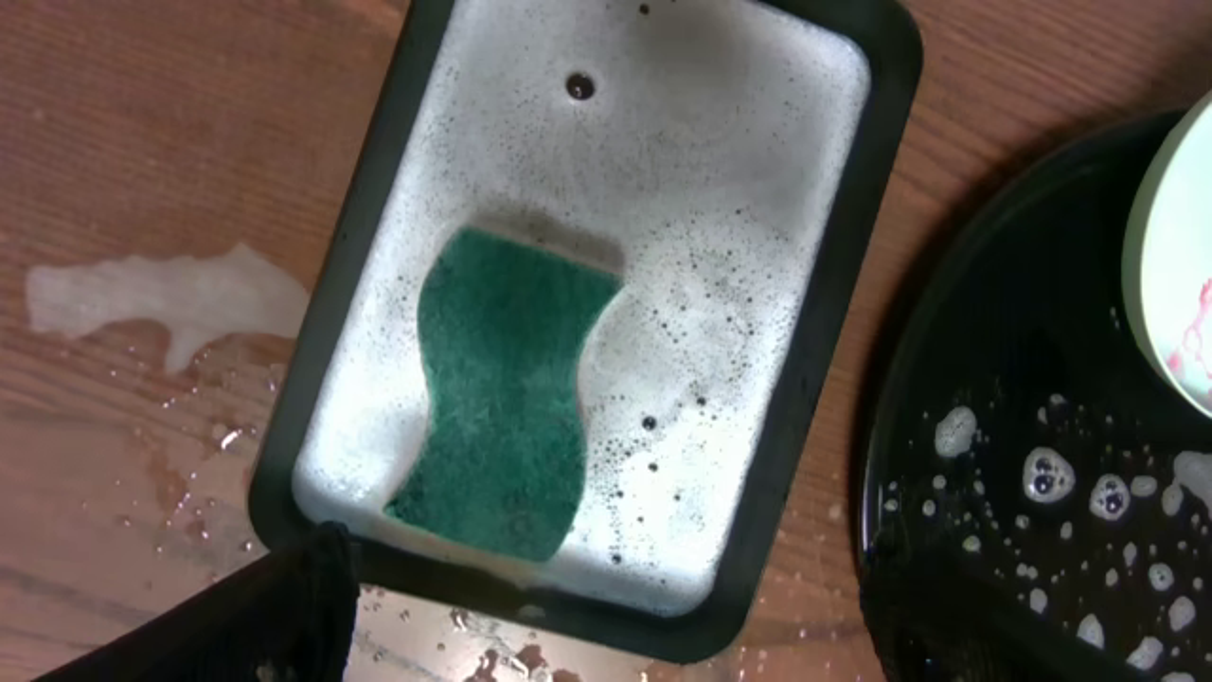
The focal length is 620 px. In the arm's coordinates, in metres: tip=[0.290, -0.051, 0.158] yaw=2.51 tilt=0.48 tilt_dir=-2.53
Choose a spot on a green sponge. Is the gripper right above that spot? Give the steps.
Green sponge: pixel (504, 387)
Spot straight below the gripper: (544, 425)
Offset right in the picture ~ -0.016 m
Offset up in the picture ~ 0.015 m
Picture right, in the arm's axes = (cos(yaw), sin(yaw)) = (cos(2.51), sin(2.51)) = (-0.807, 0.590)
Picture up, in the arm's axes = (-sin(yaw), cos(yaw)) = (-0.590, -0.807)
Move = offset right * picture right + offset up * picture up = -0.016 * (-0.807, 0.590) + 0.015 * (-0.590, -0.807) = (0.004, -0.022) m
Goal = tip + move = (0.290, -0.051) + (0.004, -0.022) = (0.294, -0.073) m
Length of the move = sqrt(0.004**2 + (-0.022)**2) = 0.022 m
Lined up (within 0.02 m)? 0.022 >= 0.02, so no
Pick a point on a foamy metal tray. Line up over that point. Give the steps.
Foamy metal tray: pixel (760, 171)
Spot straight below the gripper: (544, 425)
Offset right in the picture ~ 0.089 m
Offset up in the picture ~ 0.106 m
Picture right, in the arm's axes = (cos(yaw), sin(yaw)) = (cos(2.51), sin(2.51)) = (-0.807, 0.590)
Picture up, in the arm's axes = (-sin(yaw), cos(yaw)) = (-0.590, -0.807)
Move = offset right * picture right + offset up * picture up = 0.089 * (-0.807, 0.590) + 0.106 * (-0.590, -0.807) = (-0.134, -0.033) m
Goal = tip + move = (0.290, -0.051) + (-0.134, -0.033) = (0.156, -0.084) m
Length of the move = sqrt((-0.134)**2 + (-0.033)**2) = 0.138 m
Lined up before moving (within 0.02 m)? 0.138 >= 0.02, so no
